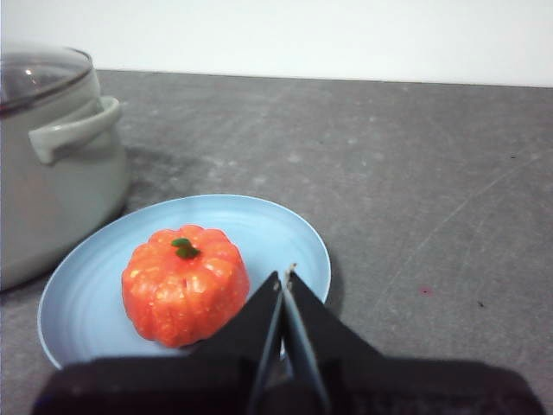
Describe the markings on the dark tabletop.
The grey surface is mottled, with light scratches and a small red spot.
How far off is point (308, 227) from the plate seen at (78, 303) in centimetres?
17.7
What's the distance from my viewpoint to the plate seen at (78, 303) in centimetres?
27.7
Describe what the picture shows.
A robot gripper reaches over a grey surface toward a light blue plate holding an orange-red pumpkin-like object, with a lidded pot on the left.
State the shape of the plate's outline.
Round
